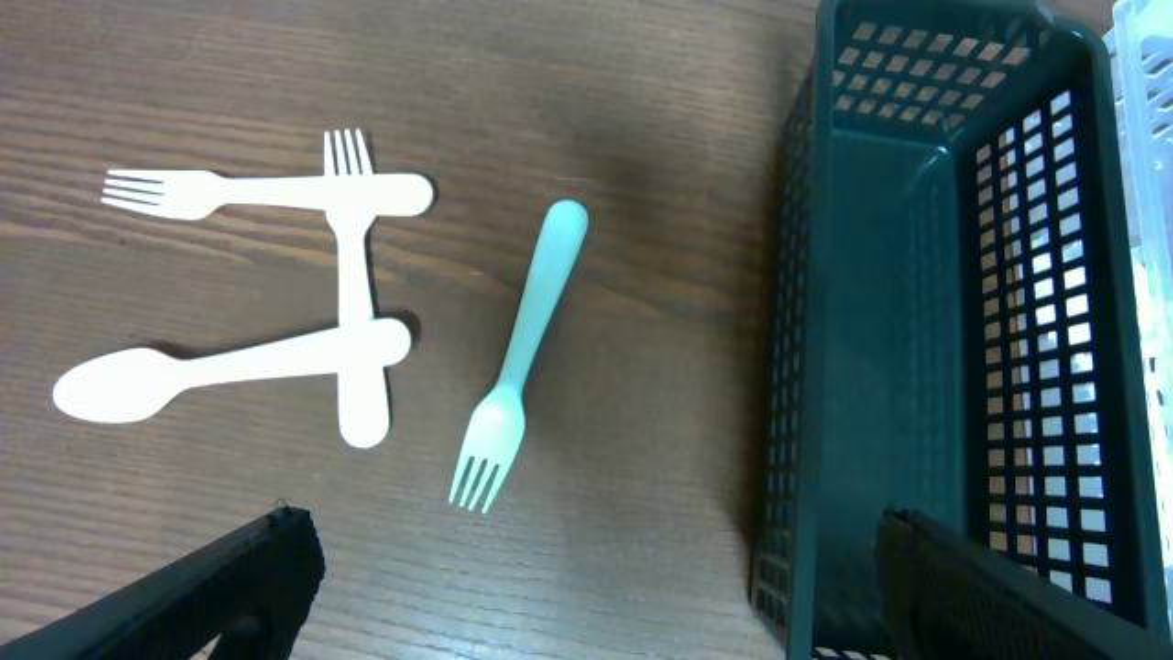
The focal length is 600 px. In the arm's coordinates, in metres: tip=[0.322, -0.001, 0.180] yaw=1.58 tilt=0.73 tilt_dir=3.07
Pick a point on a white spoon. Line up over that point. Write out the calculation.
White spoon: pixel (120, 385)
Where the gripper would land: (557, 513)
Error right in the image: about -0.203 m
Error up in the image: about 0.053 m
Image right, in the arm's axes = (cos(yaw), sin(yaw)) = (cos(1.58), sin(1.58)) = (-0.009, 1.000)
Image up, in the arm's axes = (-sin(yaw), cos(yaw)) = (-1.000, -0.009)
Move = error right * image right + error up * image up = -0.203 * (-0.009, 1.000) + 0.053 * (-1.000, -0.009) = (-0.051, -0.203) m
Target = tip + move = (0.322, -0.001) + (-0.051, -0.203) = (0.271, -0.204) m
Distance to move = sqrt((-0.051)^2 + (-0.203)^2) = 0.209 m
Lined up already (within 0.02 m)? 0.209 >= 0.02, so no
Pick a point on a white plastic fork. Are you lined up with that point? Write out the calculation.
White plastic fork: pixel (165, 193)
Where the gripper would land: (557, 513)
Error right in the image: about -0.204 m
Error up in the image: about 0.153 m
Image right, in the arm's axes = (cos(yaw), sin(yaw)) = (cos(1.58), sin(1.58)) = (-0.009, 1.000)
Image up, in the arm's axes = (-sin(yaw), cos(yaw)) = (-1.000, -0.009)
Move = error right * image right + error up * image up = -0.204 * (-0.009, 1.000) + 0.153 * (-1.000, -0.009) = (-0.151, -0.205) m
Target = tip + move = (0.322, -0.001) + (-0.151, -0.205) = (0.171, -0.206) m
Distance to move = sqrt((-0.151)^2 + (-0.205)^2) = 0.255 m
Lined up (within 0.02 m)? 0.255 >= 0.02, so no
